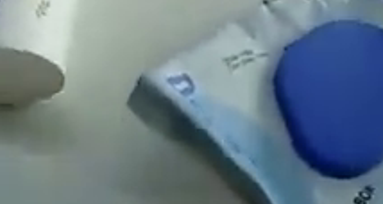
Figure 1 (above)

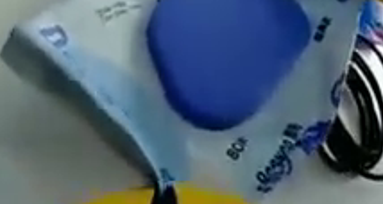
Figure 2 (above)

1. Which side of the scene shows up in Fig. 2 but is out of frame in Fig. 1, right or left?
right
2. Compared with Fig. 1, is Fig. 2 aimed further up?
no
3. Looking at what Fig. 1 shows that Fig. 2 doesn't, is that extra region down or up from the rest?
up
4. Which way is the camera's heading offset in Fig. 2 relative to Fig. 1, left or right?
right
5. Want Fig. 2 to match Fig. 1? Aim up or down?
up
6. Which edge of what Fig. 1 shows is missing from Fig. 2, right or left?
left
